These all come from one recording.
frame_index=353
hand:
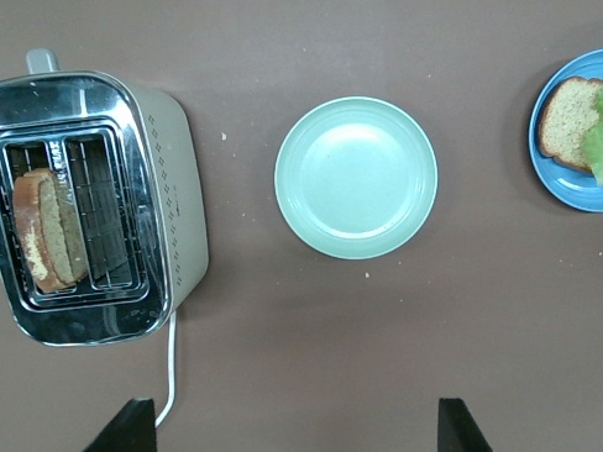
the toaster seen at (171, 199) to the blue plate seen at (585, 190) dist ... 0.50 meters
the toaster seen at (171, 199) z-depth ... 0.47 meters
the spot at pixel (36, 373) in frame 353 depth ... 0.67 meters
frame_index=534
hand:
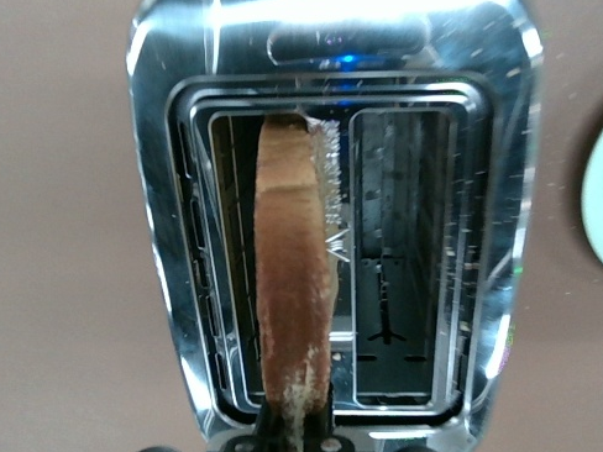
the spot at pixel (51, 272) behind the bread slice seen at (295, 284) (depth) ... 0.30 meters
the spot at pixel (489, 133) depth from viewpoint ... 0.17 meters
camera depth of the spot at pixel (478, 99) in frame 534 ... 0.16 meters
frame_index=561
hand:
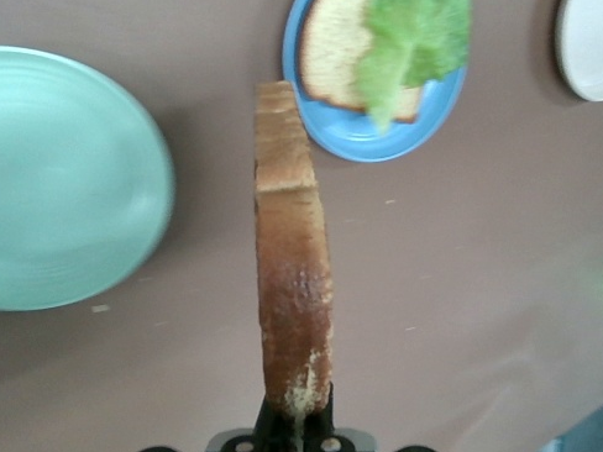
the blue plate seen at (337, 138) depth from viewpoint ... 0.47 meters
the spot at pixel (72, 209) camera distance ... 0.40 meters
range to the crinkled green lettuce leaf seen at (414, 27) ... 0.42 meters
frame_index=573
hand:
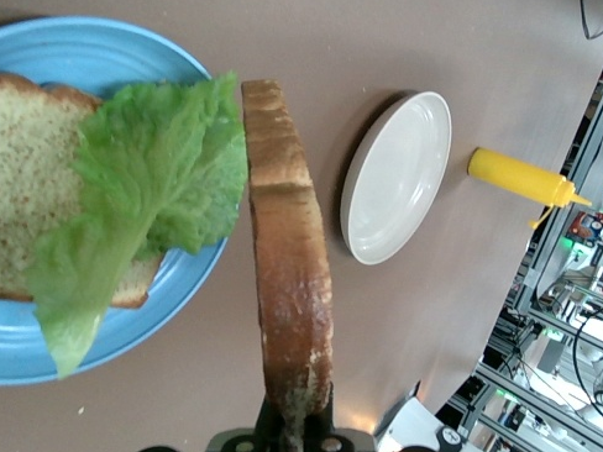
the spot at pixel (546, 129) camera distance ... 1.03 meters
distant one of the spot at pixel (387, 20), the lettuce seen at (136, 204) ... The spot at pixel (387, 20)
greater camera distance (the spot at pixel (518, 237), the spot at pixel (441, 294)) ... The spot at pixel (518, 237)
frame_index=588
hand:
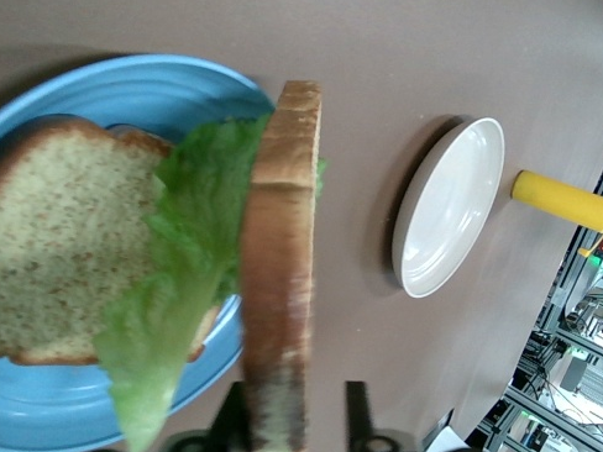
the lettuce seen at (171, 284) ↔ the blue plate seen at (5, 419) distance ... 0.10 meters
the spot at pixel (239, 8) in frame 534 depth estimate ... 0.16 meters
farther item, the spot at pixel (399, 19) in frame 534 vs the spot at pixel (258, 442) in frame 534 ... The spot at pixel (399, 19) in frame 534
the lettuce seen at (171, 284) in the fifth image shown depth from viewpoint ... 0.21 meters
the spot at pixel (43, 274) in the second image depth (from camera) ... 0.44 meters
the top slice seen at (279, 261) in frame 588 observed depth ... 0.10 meters
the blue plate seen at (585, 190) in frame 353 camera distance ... 0.59 meters
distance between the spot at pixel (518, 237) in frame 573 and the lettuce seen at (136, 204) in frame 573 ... 1.25 meters
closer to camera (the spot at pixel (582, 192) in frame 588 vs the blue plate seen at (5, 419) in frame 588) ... The blue plate seen at (5, 419) in frame 588
